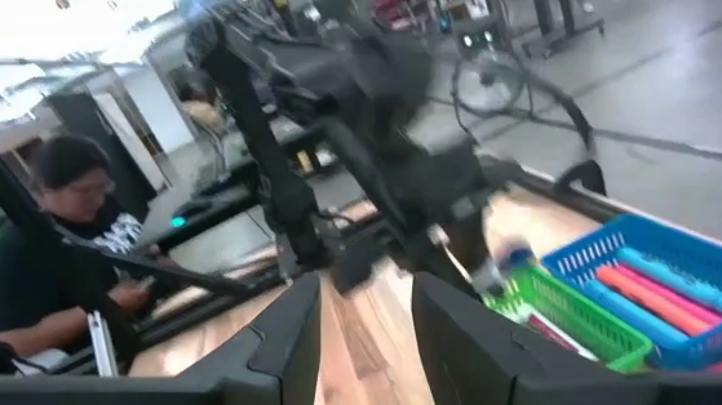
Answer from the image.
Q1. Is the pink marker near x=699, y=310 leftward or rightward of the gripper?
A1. Right for the pink marker near x=699, y=310.

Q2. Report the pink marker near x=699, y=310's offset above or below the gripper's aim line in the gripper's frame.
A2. Go 14.1 centimeters down.

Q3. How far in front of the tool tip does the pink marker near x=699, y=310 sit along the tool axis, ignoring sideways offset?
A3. Estimated 20.1 centimeters.

